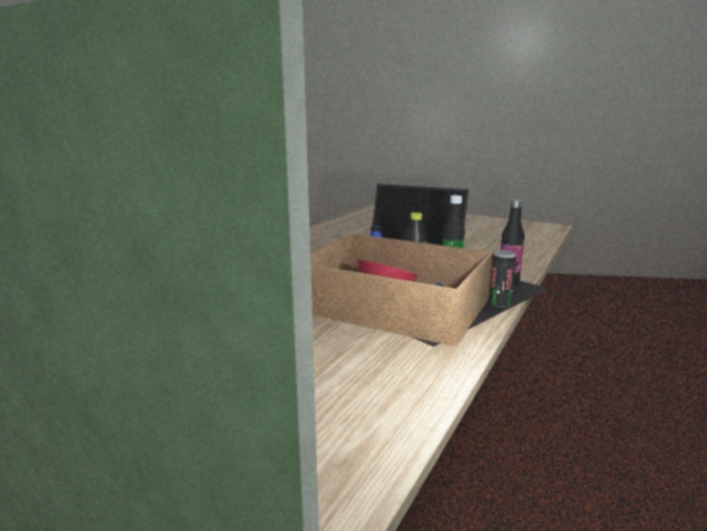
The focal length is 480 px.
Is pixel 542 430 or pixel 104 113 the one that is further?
pixel 542 430

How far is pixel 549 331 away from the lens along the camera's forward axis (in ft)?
8.463

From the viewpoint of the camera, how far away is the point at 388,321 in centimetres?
102.4

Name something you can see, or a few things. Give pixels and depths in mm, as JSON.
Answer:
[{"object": "can", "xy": [502, 279], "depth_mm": 1123}, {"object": "bottle", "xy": [515, 237], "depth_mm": 1247}]

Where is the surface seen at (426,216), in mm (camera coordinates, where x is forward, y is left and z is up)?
(1646, -256, 169)

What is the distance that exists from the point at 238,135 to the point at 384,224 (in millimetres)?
1424

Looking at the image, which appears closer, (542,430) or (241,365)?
(241,365)

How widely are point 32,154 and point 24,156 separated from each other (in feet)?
0.041

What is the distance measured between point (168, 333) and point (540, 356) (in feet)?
7.358

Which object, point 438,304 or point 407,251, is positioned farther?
point 407,251

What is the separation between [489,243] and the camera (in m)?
1.702

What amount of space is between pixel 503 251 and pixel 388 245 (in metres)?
0.312

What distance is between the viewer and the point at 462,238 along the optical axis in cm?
131.0

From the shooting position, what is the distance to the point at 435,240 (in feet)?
5.356

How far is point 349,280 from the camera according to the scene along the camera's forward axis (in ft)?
3.419

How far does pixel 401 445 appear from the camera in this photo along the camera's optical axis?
2.246ft

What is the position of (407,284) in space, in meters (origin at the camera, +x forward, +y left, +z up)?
(0.978, -0.111, -0.040)

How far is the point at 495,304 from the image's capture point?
114.9 centimetres
